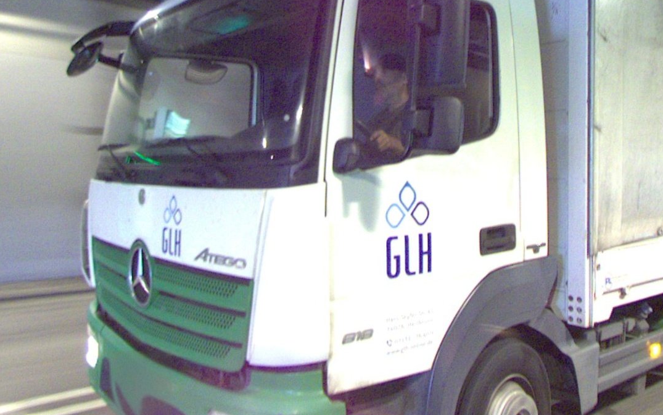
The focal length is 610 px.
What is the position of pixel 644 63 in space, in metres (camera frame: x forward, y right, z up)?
(3.27, 1.66, 0.74)

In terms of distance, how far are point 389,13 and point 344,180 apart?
0.67 metres

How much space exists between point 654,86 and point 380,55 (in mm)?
1890

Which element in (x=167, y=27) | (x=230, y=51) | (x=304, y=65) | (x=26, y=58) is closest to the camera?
(x=167, y=27)

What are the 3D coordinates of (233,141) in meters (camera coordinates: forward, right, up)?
(3.24, -0.52, 0.34)

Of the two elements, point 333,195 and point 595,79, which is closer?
point 333,195

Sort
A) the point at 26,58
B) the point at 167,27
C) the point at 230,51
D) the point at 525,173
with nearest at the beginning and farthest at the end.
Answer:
the point at 525,173, the point at 167,27, the point at 230,51, the point at 26,58

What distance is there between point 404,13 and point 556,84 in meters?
1.05

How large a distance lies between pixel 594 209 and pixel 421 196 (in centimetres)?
121

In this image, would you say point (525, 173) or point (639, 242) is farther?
point (639, 242)

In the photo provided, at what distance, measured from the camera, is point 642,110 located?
3295mm

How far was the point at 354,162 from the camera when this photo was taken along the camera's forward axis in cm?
234

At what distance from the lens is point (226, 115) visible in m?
3.08

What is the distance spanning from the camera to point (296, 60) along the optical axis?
4555 millimetres

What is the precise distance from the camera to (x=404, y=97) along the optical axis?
2.44 metres

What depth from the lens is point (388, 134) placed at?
256 centimetres

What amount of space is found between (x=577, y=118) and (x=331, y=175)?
1.64 metres

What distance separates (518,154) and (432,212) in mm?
662

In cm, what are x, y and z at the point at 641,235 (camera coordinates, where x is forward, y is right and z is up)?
(334, 166, -14)

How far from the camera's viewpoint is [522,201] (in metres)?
2.92

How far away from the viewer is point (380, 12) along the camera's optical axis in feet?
7.68

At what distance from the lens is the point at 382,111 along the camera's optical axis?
2.33m

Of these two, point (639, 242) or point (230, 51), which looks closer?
point (639, 242)
